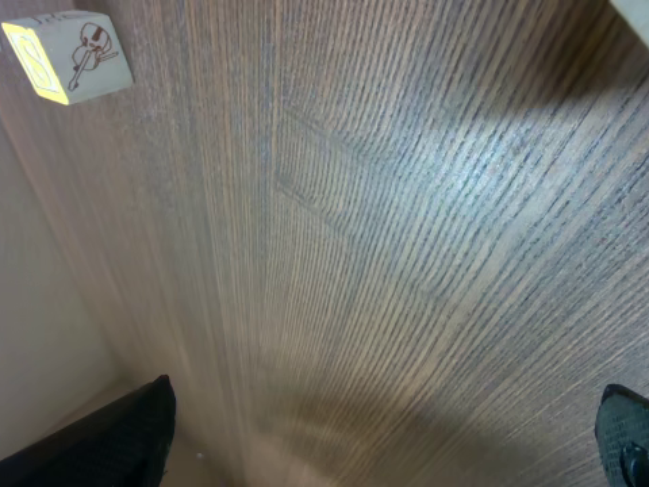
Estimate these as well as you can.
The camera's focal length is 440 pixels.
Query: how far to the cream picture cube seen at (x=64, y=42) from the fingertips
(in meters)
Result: 0.187 meters
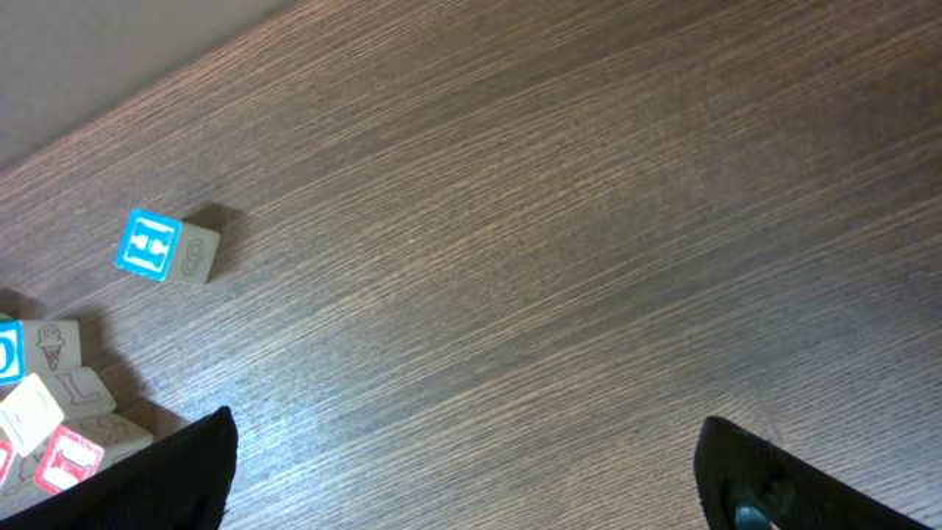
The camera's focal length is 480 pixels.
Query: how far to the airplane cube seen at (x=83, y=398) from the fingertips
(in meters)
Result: 0.247 meters
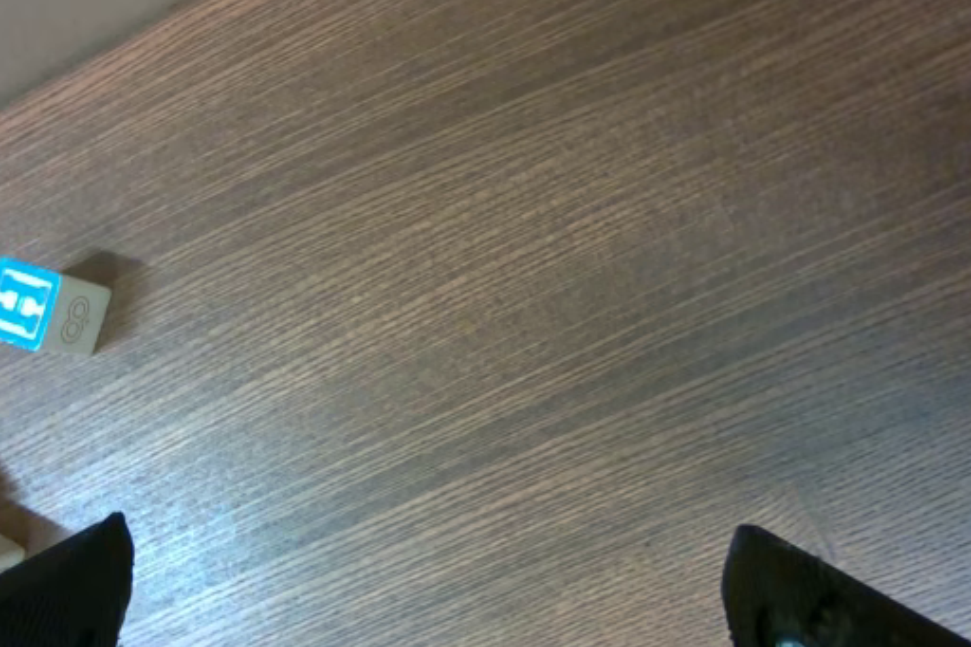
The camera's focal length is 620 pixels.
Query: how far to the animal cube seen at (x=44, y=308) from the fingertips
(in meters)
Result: 0.201 meters
